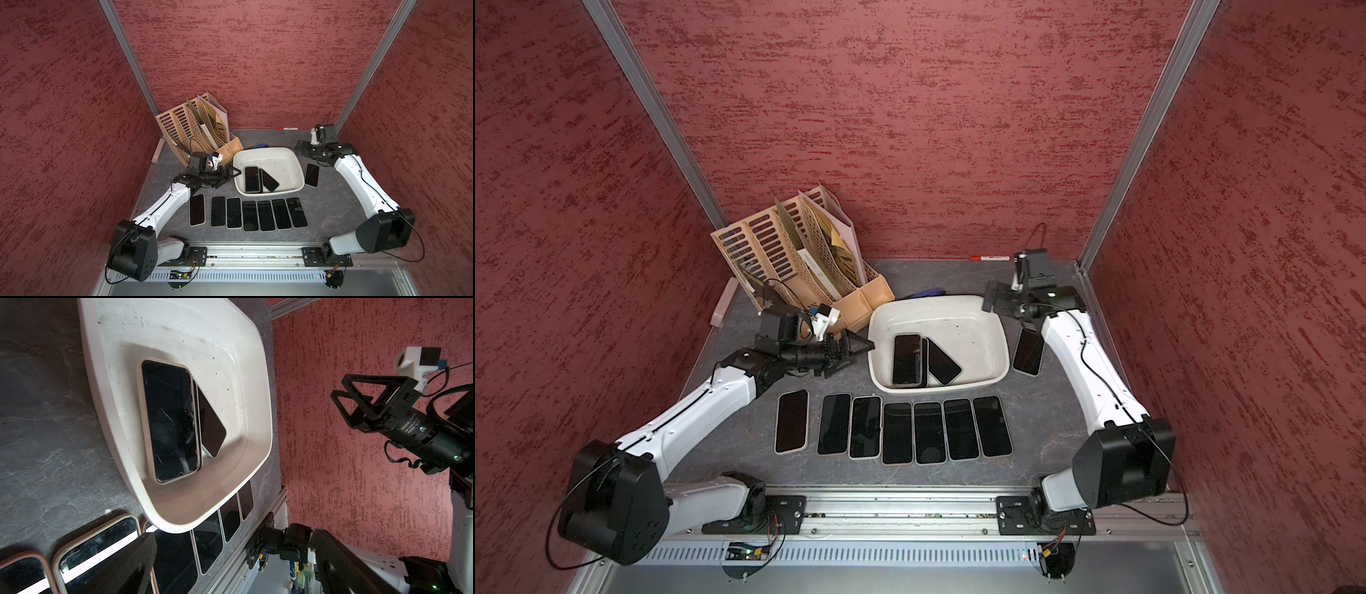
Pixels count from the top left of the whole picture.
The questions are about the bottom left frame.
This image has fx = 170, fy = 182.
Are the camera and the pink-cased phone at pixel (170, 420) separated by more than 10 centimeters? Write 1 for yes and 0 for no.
1

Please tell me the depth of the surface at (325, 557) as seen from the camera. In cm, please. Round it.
9 centimeters

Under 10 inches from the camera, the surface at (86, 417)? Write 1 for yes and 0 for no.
1

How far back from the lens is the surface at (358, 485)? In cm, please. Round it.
65 centimeters

